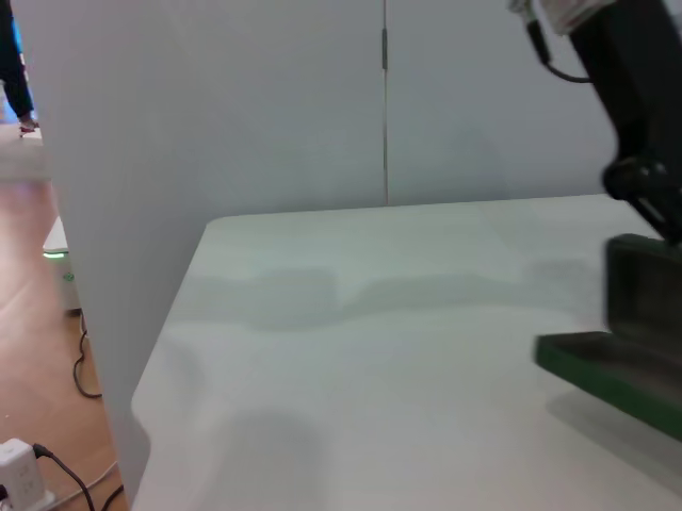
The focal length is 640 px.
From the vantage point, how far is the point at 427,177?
0.79m

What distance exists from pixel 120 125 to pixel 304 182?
21.4cm

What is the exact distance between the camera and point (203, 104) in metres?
0.72

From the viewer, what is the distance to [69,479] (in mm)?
1538

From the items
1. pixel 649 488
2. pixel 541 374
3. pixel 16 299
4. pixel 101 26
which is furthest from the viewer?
pixel 16 299

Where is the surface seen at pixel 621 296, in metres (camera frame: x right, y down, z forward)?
(0.178, 0.026, 0.423)

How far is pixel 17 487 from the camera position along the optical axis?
1405mm

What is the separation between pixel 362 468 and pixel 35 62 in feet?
1.84

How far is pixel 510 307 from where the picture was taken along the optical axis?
54.8 centimetres

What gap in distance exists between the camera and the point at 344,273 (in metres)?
0.61

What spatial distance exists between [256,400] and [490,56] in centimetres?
50.0

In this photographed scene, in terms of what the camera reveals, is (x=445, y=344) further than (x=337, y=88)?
No

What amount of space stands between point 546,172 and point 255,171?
362 mm

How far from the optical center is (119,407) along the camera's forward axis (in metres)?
0.87

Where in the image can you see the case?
(623,363)

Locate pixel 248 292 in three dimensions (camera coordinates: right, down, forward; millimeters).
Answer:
(-89, 31, 574)

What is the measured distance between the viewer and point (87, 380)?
1.90 m

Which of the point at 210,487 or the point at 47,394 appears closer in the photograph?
the point at 210,487
